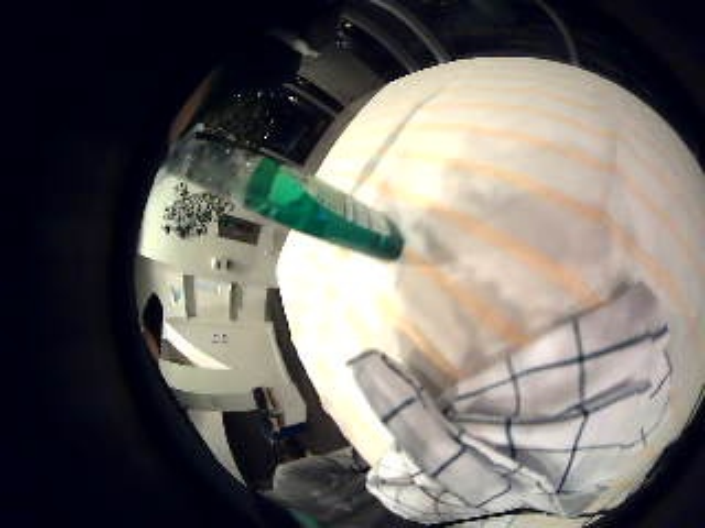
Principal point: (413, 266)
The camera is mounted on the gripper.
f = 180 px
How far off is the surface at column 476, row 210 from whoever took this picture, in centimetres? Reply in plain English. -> The camera sees the surface at column 476, row 210 at a depth of 15.5 centimetres.
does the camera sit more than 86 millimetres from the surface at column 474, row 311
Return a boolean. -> True
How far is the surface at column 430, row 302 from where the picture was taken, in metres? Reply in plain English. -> The distance from the camera to the surface at column 430, row 302 is 0.164 metres.
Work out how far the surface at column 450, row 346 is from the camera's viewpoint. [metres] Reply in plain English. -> The distance between the lens and the surface at column 450, row 346 is 0.144 metres.
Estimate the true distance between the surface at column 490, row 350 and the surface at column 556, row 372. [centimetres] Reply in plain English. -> From the surface at column 490, row 350 to the surface at column 556, row 372 it is 5.7 centimetres.
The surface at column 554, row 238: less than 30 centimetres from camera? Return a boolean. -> True
